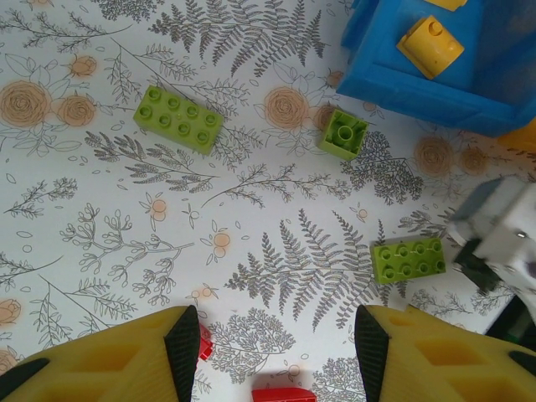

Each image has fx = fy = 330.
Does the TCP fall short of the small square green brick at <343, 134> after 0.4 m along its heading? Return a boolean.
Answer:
false
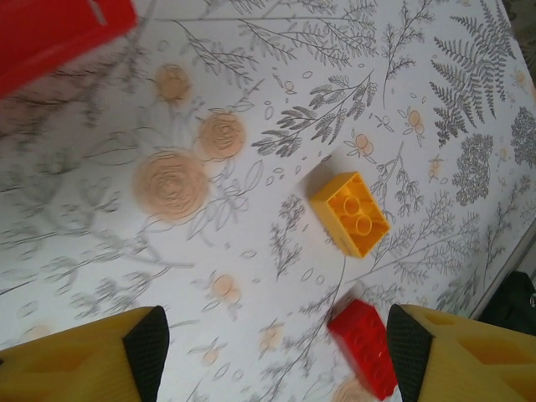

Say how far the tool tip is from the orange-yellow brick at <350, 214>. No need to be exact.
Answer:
0.12 m
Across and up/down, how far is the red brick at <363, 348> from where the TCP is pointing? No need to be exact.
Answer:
right by 0.06 m, then down by 0.11 m
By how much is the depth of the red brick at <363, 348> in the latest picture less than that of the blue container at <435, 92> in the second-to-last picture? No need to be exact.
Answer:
0.04 m
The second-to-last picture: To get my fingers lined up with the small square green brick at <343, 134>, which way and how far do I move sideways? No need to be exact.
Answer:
right by 0.06 m
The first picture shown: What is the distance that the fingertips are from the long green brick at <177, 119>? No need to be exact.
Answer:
0.21 m
